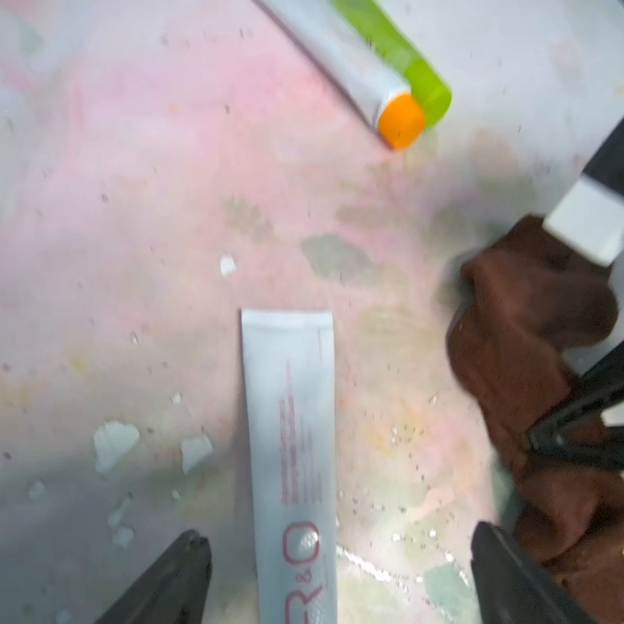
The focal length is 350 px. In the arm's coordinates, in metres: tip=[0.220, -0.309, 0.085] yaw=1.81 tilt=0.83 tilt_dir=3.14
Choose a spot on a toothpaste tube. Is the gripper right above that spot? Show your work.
Toothpaste tube: pixel (289, 458)
Where the gripper would land: (303, 495)
Gap right in the picture ~ -0.008 m
Gap up in the picture ~ 0.015 m
Picture right, in the arm's axes = (cos(yaw), sin(yaw)) = (cos(1.81), sin(1.81)) = (-0.237, 0.972)
Picture up, in the arm's axes = (-sin(yaw), cos(yaw)) = (-0.972, -0.237)
Move = gap right * picture right + gap up * picture up = -0.008 * (-0.237, 0.972) + 0.015 * (-0.972, -0.237) = (-0.013, -0.011) m
Goal = tip + move = (0.220, -0.309) + (-0.013, -0.011) = (0.207, -0.320) m
Distance to move = sqrt((-0.013)**2 + (-0.011)**2) = 0.017 m
Lined up (within 0.02 m)? 0.017 < 0.02, so yes
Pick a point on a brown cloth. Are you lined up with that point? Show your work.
Brown cloth: pixel (527, 323)
Where the gripper would land: (303, 495)
Gap right in the picture ~ 0.121 m
Gap up in the picture ~ 0.081 m
Picture right, in the arm's axes = (cos(yaw), sin(yaw)) = (cos(1.81), sin(1.81)) = (-0.237, 0.972)
Picture up, in the arm's axes = (-sin(yaw), cos(yaw)) = (-0.972, -0.237)
Move = gap right * picture right + gap up * picture up = 0.121 * (-0.237, 0.972) + 0.081 * (-0.972, -0.237) = (-0.107, 0.098) m
Goal = tip + move = (0.220, -0.309) + (-0.107, 0.098) = (0.113, -0.211) m
Distance to move = sqrt((-0.107)**2 + 0.098**2) = 0.145 m
Lined up (within 0.02 m)? 0.145 >= 0.02, so no
